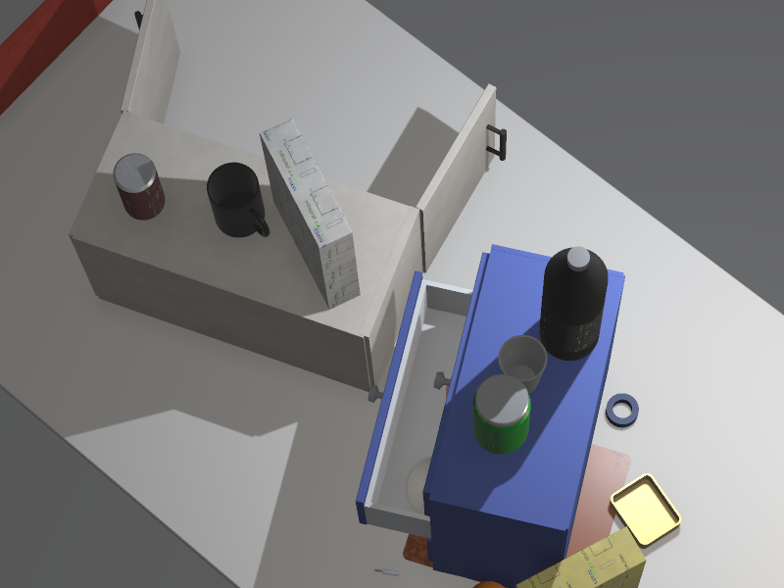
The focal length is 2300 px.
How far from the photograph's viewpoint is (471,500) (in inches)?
129.61

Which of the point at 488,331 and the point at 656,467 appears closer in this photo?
the point at 488,331

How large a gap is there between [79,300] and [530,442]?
37.28 inches

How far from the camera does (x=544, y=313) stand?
3.245 metres

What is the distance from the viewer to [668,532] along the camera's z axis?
145.98 inches

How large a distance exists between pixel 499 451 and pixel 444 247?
2.242ft

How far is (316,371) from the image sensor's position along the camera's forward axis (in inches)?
150.45

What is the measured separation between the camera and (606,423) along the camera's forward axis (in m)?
3.787

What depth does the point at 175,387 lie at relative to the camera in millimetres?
3832

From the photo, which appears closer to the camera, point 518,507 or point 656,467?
point 518,507

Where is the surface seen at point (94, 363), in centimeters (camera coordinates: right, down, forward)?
(-49.7, 11.6, 385.1)

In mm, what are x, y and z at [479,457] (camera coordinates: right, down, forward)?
(126, 235, 3314)

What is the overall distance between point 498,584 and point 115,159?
0.910 m

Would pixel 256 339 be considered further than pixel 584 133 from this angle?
No

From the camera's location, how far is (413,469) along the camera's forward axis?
357.0cm

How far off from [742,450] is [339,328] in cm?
71.5

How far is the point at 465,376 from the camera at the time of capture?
3.356 m
